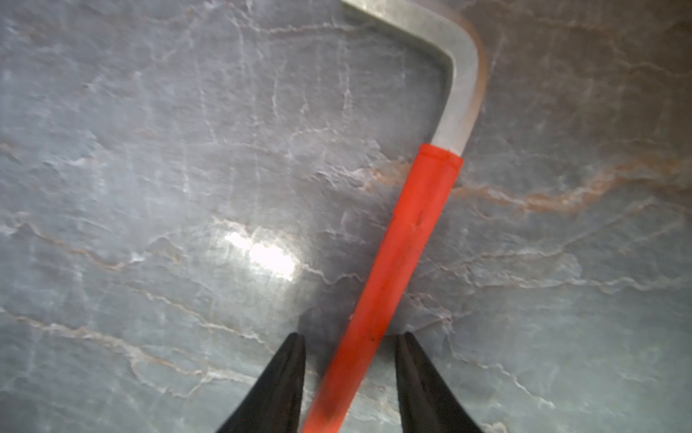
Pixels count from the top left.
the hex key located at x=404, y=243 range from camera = 7.7 centimetres
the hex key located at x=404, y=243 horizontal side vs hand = Right
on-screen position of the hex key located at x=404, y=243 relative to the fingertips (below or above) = Above
